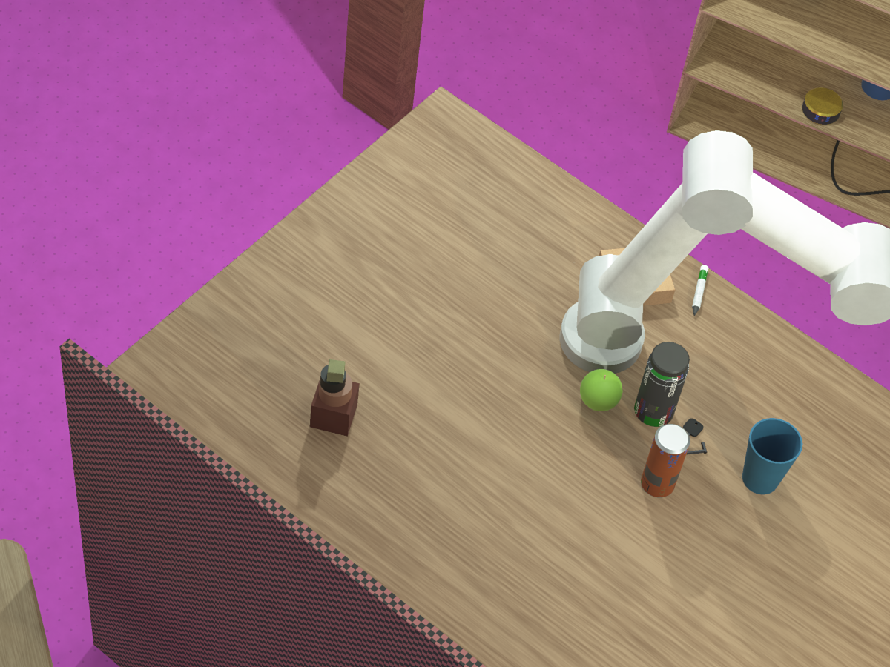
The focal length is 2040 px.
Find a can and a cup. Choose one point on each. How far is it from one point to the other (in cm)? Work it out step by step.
Can: at (665, 460), depth ≈ 302.9 cm
Cup: at (770, 454), depth ≈ 314.7 cm
Gap across the image ≈ 17.4 cm
Depth gap = 314.7 - 302.9 = 11.8 cm
Distance = √(gap across the image² + depth gap²) = √(17.4² + 11.8²) = 21.0 cm
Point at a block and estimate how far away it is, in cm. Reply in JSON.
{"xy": [336, 370], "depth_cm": 303.9}
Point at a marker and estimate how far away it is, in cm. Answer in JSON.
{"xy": [699, 289], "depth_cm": 334.3}
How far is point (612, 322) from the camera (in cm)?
314.2
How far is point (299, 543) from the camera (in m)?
2.896
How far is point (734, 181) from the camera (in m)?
2.881
